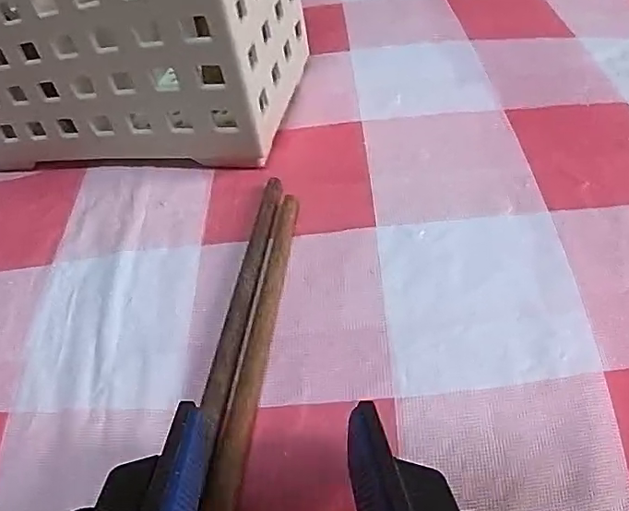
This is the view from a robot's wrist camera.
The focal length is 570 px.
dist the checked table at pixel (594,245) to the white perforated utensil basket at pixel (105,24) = 168 mm.
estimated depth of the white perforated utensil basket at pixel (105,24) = 163 mm.
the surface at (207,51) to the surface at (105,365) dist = 100 mm.
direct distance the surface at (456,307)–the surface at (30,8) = 165 mm.
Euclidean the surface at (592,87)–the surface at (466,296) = 127 mm.
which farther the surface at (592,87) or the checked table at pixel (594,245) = The surface at (592,87).
